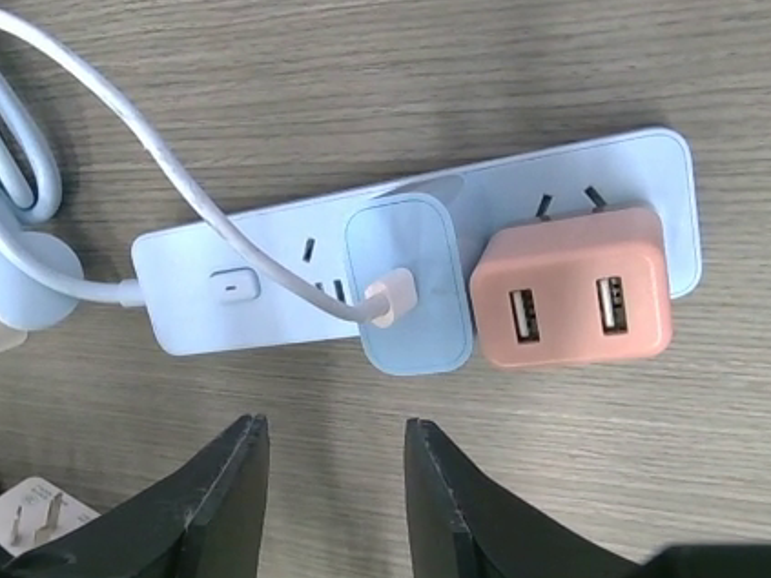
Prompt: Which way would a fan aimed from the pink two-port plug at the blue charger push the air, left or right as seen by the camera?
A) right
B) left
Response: B

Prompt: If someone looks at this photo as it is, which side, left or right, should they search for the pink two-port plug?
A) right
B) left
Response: A

